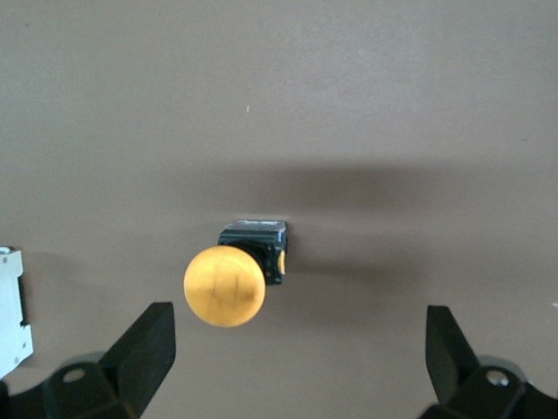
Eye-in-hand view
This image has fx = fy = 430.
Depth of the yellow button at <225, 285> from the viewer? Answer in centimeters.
around 20 cm

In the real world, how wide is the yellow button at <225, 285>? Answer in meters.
around 0.04 m

